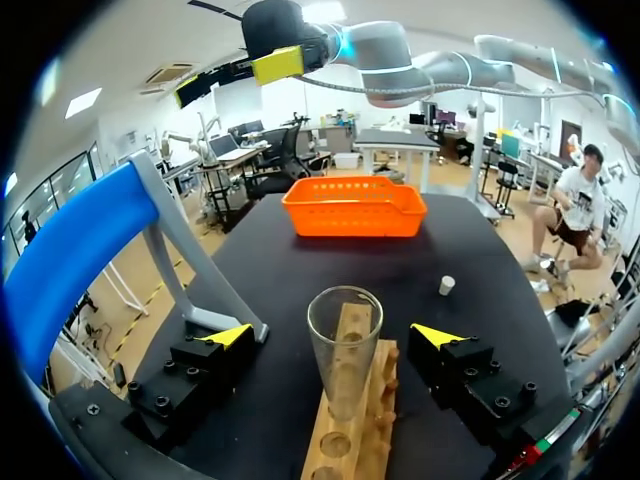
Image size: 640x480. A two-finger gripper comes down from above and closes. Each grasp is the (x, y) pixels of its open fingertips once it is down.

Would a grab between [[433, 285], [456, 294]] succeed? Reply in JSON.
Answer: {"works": true}

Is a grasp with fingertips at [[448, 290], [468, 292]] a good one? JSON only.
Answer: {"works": false, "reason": "finger_hits_object"}

